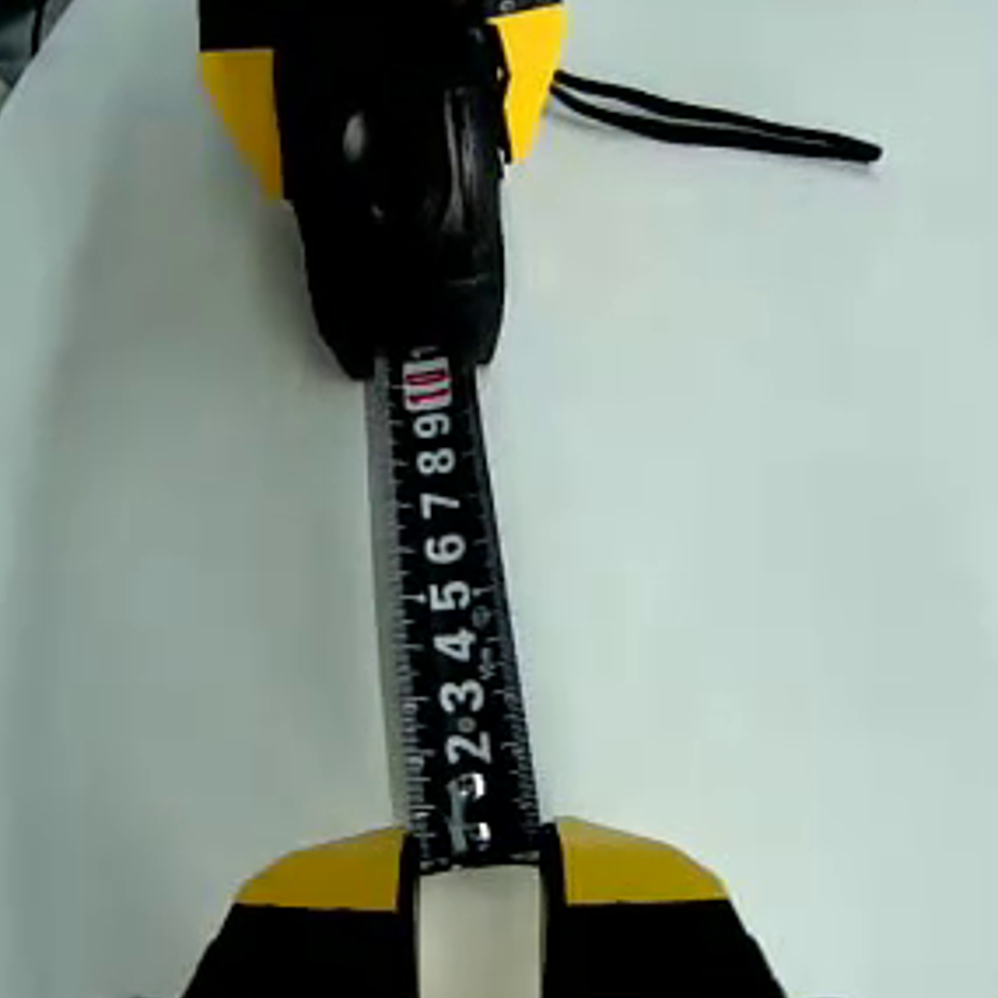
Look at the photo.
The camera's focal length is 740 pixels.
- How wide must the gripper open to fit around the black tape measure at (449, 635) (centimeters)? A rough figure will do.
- About 2 centimeters.
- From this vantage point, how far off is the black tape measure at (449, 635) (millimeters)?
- About 137 millimeters.
